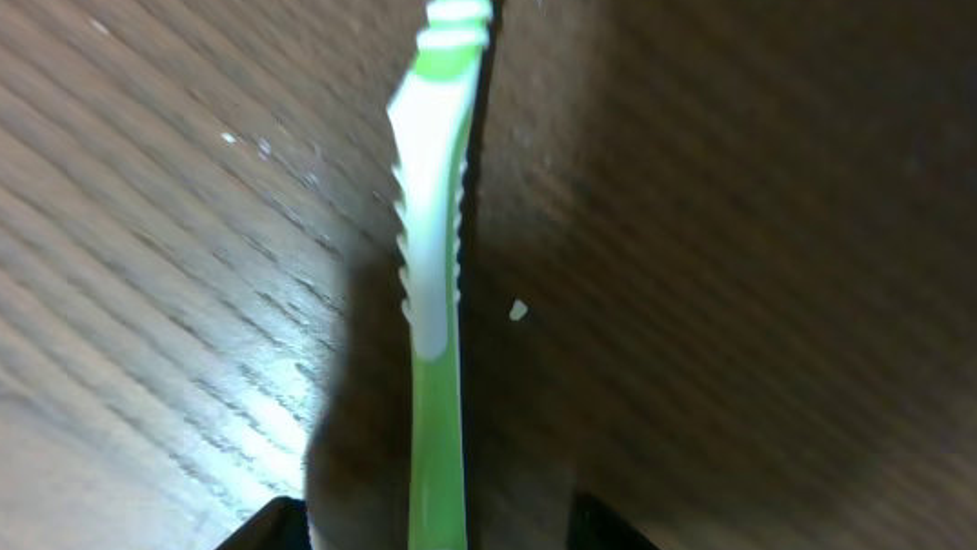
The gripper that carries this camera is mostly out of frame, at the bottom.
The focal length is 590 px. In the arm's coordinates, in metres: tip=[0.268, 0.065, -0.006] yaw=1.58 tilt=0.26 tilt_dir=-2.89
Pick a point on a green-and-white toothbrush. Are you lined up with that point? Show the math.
Green-and-white toothbrush: at (430, 108)
Where the gripper would land: (415, 519)
Offset right in the picture ~ 0.002 m
Offset up in the picture ~ 0.064 m
Picture right, in the arm's axes = (cos(yaw), sin(yaw)) = (cos(1.58), sin(1.58)) = (-0.009, 1.000)
Picture up, in the arm's axes = (-sin(yaw), cos(yaw)) = (-1.000, -0.009)
Move = offset right * picture right + offset up * picture up = 0.002 * (-0.009, 1.000) + 0.064 * (-1.000, -0.009) = (-0.064, 0.001) m
Goal = tip + move = (0.268, 0.065) + (-0.064, 0.001) = (0.204, 0.066) m
Distance to move = sqrt((-0.064)**2 + 0.001**2) = 0.064 m
Lined up (within 0.02 m)? 0.064 >= 0.02, so no
